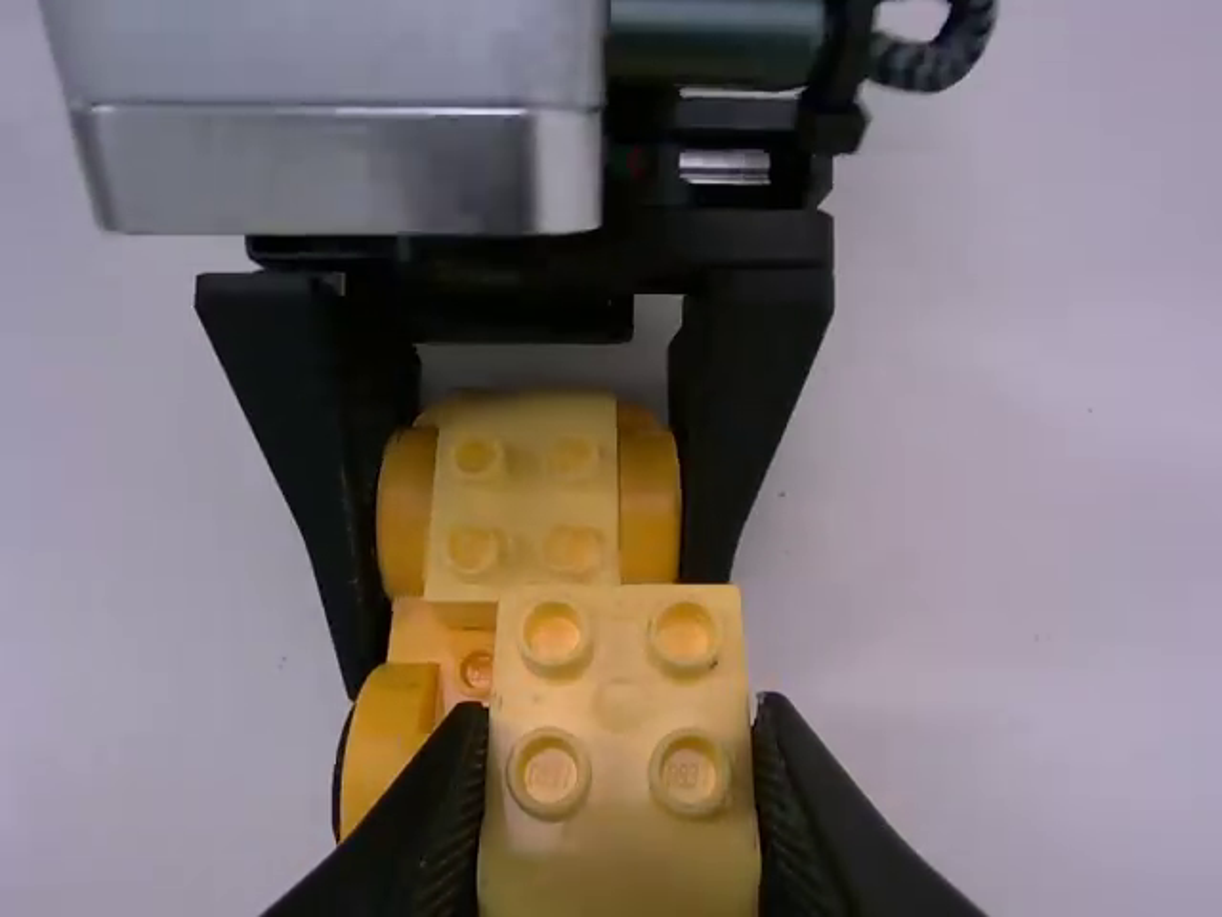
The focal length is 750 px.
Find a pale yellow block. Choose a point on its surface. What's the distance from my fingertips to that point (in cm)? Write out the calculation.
Where the fingertips would meet: pixel (618, 742), depth ≈ 9.5 cm
Pale yellow block: pixel (527, 463), depth ≈ 13.3 cm
Forward = object depth - fingertip depth = 13.3 - 9.5 = 3.8 cm
Right of the fingertips ≈ -1.6 cm
Down from the fingertips ≈ -3.6 cm
Distance = √(forward² + right² + down²) = √(3.8² + (-1.6)² + (-3.6)²) = 5.5 cm
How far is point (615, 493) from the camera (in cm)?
13.1
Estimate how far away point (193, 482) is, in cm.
17.1
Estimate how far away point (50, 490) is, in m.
0.168
